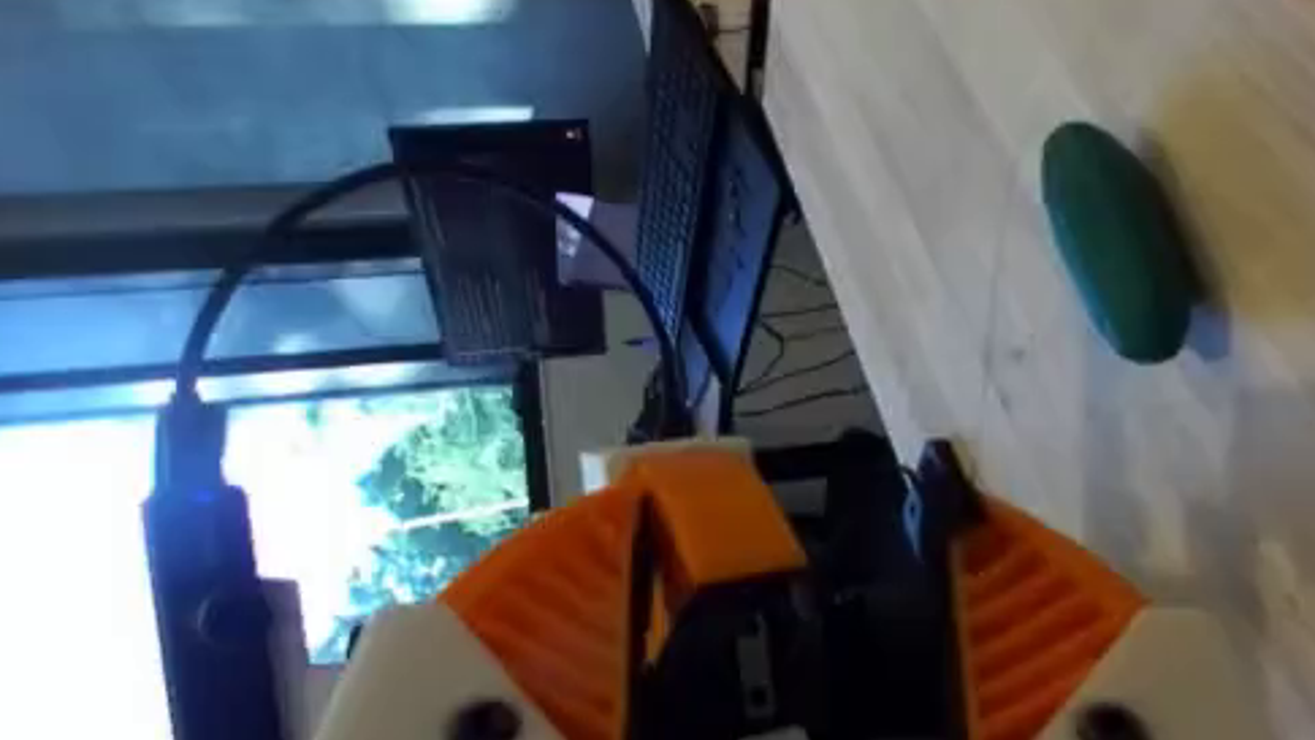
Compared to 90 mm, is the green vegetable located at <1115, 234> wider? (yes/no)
No.
